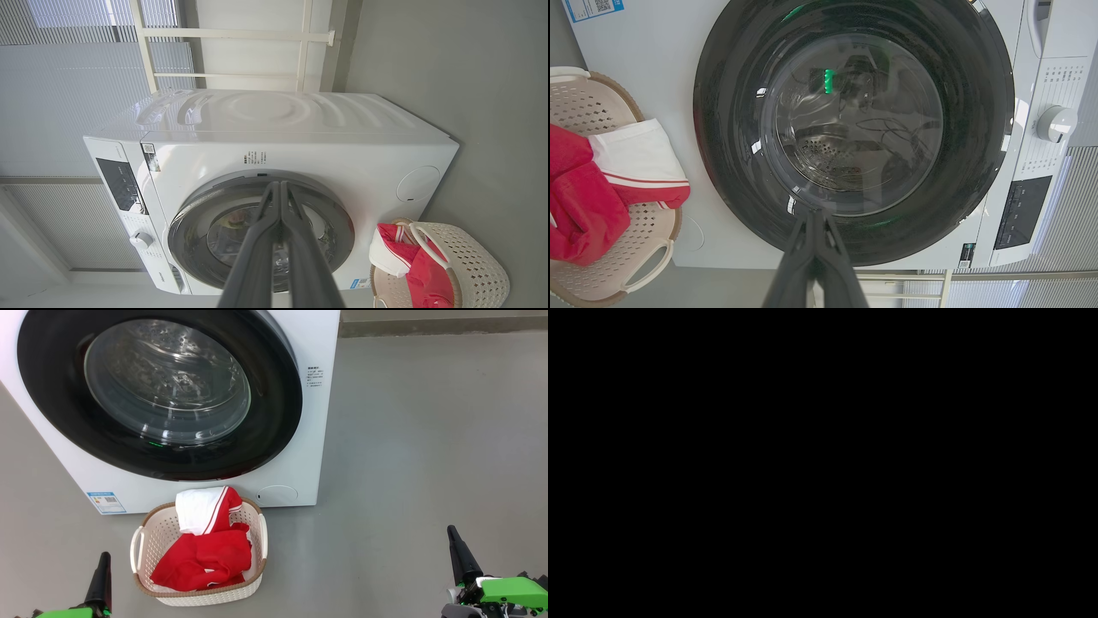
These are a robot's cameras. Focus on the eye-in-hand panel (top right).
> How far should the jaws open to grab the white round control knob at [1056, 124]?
About 48 mm.
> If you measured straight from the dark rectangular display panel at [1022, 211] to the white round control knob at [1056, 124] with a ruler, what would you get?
About 150 mm.
